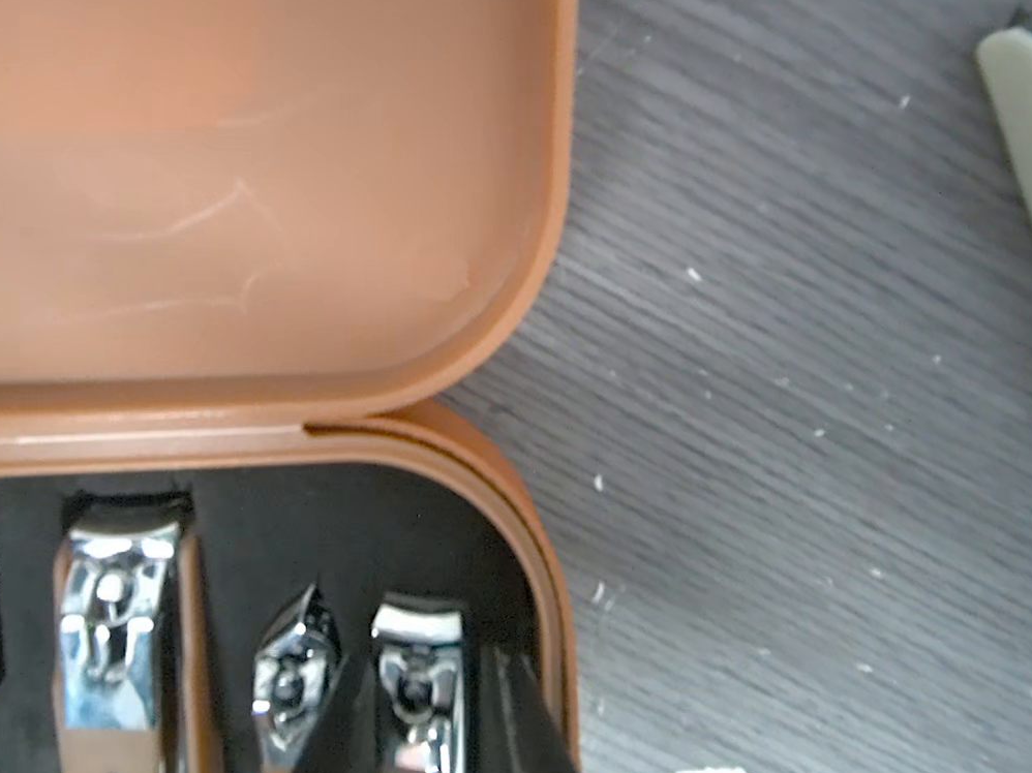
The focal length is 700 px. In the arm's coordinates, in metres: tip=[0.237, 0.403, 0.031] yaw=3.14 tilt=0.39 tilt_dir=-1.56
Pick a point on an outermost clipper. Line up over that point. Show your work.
Outermost clipper: at (418, 761)
Spot straight below the gripper: (463, 683)
Offset right in the image ≈ -0.006 m
Offset up in the image ≈ -0.005 m
Image right, in the arm's axes = (cos(yaw), sin(yaw)) = (cos(3.14), sin(3.14)) = (-1.000, 0.002)
Image up, in the arm's axes = (-sin(yaw), cos(yaw)) = (-0.002, -1.000)
Move = offset right × image right + offset up × image up = -0.006 × (-1.000, 0.002) + (-0.005) × (-0.002, -1.000) = (0.006, 0.005) m
New position = tip + move = (0.237, 0.403) + (0.006, 0.005) = (0.243, 0.408) m
Distance to move = √(0.006² + 0.005²) = 0.008 m
Lined up before the move (within 0.02 m)? 0.008 < 0.02, so yes
